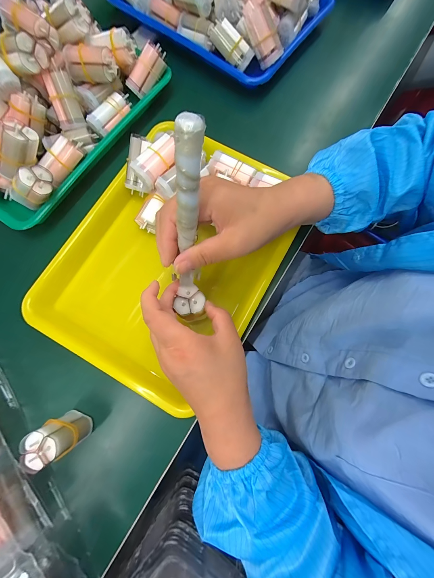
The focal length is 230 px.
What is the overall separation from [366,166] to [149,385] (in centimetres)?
32.2

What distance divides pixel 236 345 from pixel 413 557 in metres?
0.17

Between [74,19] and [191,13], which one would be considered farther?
[191,13]

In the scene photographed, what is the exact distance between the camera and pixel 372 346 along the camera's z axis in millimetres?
238

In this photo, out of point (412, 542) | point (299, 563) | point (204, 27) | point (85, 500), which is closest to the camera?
point (412, 542)

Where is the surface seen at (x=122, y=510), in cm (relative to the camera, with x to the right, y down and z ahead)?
(-11.0, 25.9, 27.2)

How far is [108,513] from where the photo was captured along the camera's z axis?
27.0cm

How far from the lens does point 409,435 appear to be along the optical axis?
162mm

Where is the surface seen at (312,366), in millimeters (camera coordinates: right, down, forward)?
(127, 103, 311)

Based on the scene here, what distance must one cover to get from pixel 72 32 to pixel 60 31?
0.02 m

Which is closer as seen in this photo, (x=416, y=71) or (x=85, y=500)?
(x=85, y=500)

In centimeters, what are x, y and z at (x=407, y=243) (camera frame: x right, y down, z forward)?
(18.9, -4.5, 23.2)

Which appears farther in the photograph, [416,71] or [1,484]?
[416,71]

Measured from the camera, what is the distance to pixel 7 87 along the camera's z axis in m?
0.28

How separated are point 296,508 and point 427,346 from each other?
0.586 feet

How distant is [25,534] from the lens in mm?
233

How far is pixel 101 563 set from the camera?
251 mm

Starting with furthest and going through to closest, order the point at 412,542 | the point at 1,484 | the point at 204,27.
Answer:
1. the point at 204,27
2. the point at 1,484
3. the point at 412,542

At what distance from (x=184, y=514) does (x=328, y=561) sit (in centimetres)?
27.1

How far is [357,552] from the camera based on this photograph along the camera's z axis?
0.638 feet

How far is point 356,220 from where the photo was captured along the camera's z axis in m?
0.27

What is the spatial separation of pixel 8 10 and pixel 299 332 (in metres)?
0.55

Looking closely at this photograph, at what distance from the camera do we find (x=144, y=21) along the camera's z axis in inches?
15.24
